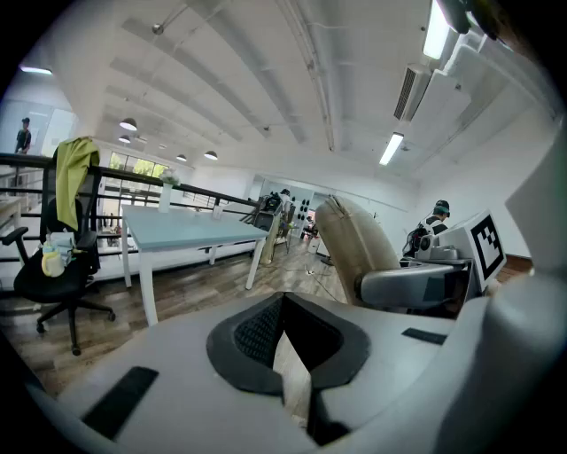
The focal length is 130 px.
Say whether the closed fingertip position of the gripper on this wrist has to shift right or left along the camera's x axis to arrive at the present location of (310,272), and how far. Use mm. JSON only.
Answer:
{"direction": "right", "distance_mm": 507}

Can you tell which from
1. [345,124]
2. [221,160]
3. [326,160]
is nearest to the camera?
[345,124]

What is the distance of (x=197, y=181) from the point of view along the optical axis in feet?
18.815

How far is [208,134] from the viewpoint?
14.124 ft

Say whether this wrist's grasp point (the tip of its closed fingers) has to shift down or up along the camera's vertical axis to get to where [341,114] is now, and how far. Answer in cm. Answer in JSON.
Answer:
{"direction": "up", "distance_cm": 254.0}

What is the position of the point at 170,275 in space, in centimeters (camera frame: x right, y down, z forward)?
(-125.7, 54.9, 115.5)

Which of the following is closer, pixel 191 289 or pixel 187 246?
pixel 187 246

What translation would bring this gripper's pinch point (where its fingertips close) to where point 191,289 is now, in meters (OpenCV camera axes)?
(-0.955, 0.600, 1.014)

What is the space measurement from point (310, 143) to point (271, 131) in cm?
139.5

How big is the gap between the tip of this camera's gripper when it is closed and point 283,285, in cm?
187.1

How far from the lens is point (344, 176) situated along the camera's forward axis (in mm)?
3741

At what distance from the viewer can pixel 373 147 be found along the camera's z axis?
291.2cm

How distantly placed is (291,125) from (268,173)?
179.7 cm

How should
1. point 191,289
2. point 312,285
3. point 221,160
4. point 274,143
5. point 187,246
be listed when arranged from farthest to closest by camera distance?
point 221,160, point 274,143, point 312,285, point 191,289, point 187,246

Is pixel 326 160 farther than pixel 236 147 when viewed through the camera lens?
No

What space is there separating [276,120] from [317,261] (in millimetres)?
4209

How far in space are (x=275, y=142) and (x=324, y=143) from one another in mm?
1869

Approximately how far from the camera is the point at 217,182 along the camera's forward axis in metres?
5.337

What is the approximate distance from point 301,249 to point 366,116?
151.41 inches

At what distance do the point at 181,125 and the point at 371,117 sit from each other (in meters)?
5.905

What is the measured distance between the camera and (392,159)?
2.839 metres

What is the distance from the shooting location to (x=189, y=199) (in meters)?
5.548

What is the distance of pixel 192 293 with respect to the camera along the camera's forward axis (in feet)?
3.516

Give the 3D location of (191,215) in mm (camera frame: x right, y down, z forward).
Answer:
(-839, -89, 1064)

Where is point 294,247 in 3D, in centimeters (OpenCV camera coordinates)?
(31.0, 67.9, 402.8)

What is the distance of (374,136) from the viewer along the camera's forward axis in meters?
2.499

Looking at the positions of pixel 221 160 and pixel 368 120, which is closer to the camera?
pixel 368 120
